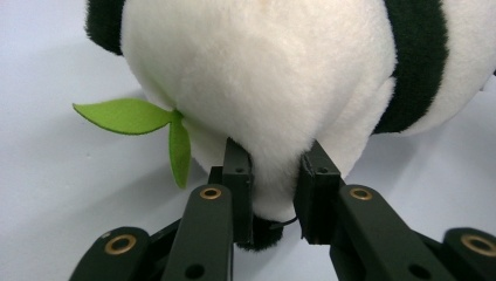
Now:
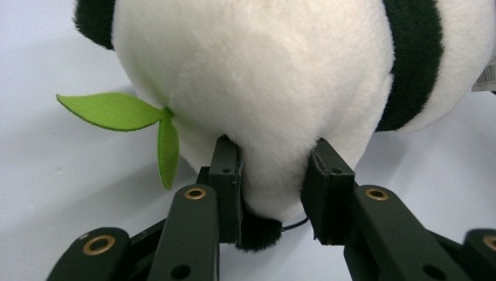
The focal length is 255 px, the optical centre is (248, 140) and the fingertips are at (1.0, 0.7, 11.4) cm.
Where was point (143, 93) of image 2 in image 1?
[153, 96]
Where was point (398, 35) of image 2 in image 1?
[400, 38]
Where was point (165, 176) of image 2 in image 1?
[178, 176]
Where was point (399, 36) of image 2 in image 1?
[401, 40]
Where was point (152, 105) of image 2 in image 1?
[162, 108]
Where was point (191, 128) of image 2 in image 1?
[200, 128]
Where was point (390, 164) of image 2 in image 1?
[397, 166]
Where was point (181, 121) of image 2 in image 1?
[191, 122]
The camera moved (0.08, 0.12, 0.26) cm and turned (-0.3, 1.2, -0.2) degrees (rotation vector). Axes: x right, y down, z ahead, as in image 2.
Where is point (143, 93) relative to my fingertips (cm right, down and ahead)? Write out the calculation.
In image 1: (153, 96)
Lens distortion: small
With the camera's turn undone = (153, 96) rotated by (0.3, -1.2, 0.2) degrees = (147, 94)
Shift in x = 147 - 143 = 4 px, too small to triangulate
Depth by eye ≈ 10.3 cm
Right of the camera = (x - centre x) * depth / focal length = (143 - 248) * 10.3 / 255 = -4.2 cm
Down from the camera = (y - centre y) * depth / focal length = (93 - 140) * 10.3 / 255 = -1.9 cm
From the fingertips = (right, down, depth) - fingertips = (-4.2, -1.9, 10.3) - (1.0, 0.7, 11.4) = (-5.2, -2.6, -1.1) cm
Between the fingers? no
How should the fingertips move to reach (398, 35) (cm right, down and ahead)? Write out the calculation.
In image 1: (400, 38)
Lens distortion: small
With the camera's turn undone = (400, 38) rotated by (0.3, -1.2, 0.2) degrees = (394, 38)
Shift in x = 394 - 398 = -4 px, too small to triangulate
Depth by eye ≈ 11.9 cm
Right of the camera = (x - centre x) * depth / focal length = (398 - 248) * 11.9 / 255 = 7.0 cm
Down from the camera = (y - centre y) * depth / focal length = (35 - 140) * 11.9 / 255 = -4.9 cm
From the fingertips = (right, down, depth) - fingertips = (7.0, -4.9, 11.9) - (1.0, 0.7, 11.4) = (6.0, -5.6, 0.5) cm
Between the fingers? no
